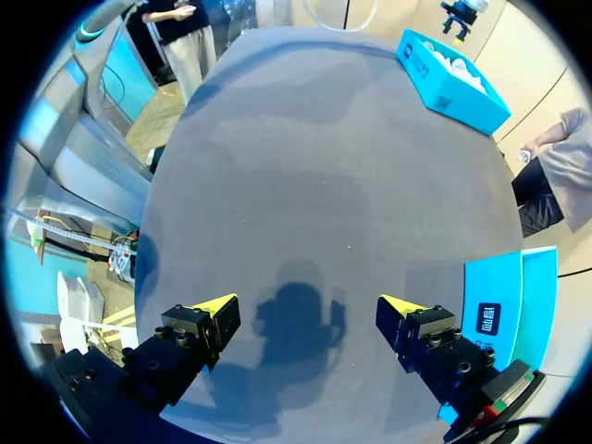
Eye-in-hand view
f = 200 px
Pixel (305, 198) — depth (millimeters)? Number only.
307
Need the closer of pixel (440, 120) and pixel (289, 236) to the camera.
pixel (289, 236)
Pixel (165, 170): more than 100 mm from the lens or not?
yes
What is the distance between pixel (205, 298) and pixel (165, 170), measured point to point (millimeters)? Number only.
278
